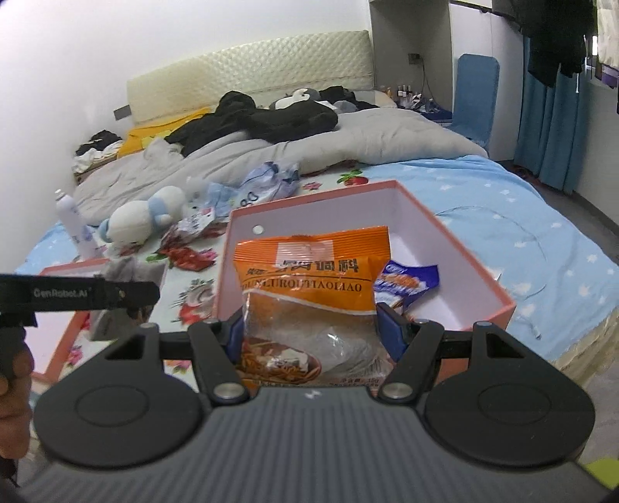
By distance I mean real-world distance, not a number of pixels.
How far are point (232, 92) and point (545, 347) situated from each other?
1.499 metres

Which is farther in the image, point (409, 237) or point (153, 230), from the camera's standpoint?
point (153, 230)

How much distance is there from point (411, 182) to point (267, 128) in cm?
52.3

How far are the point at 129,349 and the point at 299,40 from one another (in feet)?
6.865

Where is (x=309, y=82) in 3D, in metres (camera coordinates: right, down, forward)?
(-0.033, -1.088, 1.786)

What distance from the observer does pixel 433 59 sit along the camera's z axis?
1601 millimetres

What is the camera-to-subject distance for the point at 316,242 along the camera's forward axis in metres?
0.153

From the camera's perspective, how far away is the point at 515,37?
50.76 inches

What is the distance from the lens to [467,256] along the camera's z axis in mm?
307

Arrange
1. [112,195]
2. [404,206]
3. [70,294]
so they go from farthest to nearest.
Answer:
[112,195], [404,206], [70,294]

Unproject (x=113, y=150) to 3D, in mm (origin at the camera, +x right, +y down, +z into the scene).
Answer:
(-1421, -635, 1605)

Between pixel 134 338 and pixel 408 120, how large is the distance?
108.6 centimetres

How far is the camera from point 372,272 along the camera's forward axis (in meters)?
0.142

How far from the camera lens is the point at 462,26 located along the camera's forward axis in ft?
4.164

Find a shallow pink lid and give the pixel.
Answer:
(66, 337)

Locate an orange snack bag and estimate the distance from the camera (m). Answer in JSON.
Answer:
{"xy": [313, 279], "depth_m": 0.138}

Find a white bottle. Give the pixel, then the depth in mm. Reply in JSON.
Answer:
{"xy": [76, 228], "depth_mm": 519}

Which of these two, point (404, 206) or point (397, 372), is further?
point (404, 206)

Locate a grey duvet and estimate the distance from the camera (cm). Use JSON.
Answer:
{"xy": [310, 151], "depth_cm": 80.3}

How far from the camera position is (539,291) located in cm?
36.2

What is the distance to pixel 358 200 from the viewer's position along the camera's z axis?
20.10 inches
